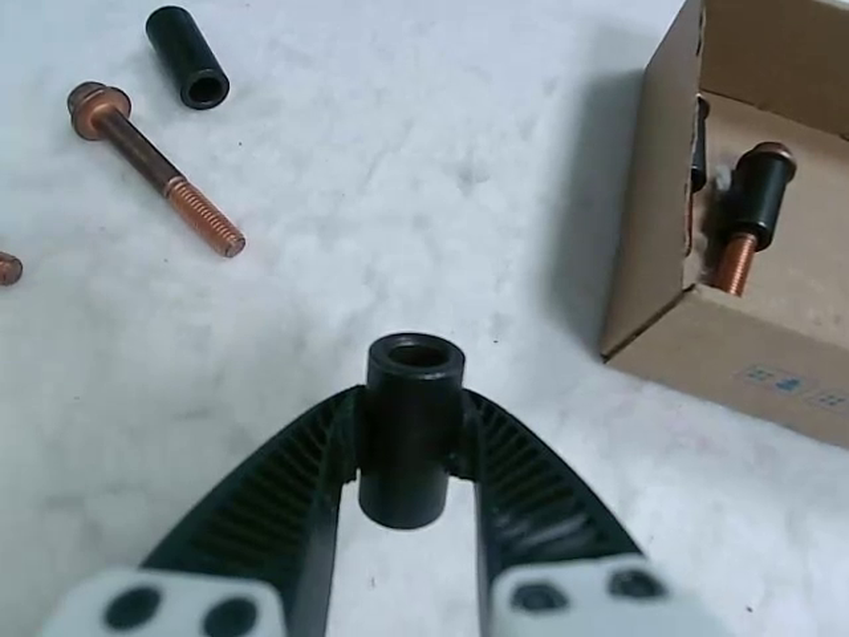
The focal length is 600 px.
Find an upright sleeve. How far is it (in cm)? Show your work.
Pixel: (413, 425)
Edges: (412, 333), (419, 528)
Size in pixels = sqrt((419 - 412)^2 + (528 - 333)^2) = 195 px
True size ≈ 4.2 cm
Distance = focal length * true size / size in pixels = 600 * 4.2 / 195 = 12.9 cm
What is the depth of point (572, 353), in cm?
19.4
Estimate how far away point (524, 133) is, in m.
0.23
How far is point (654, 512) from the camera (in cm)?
17.3
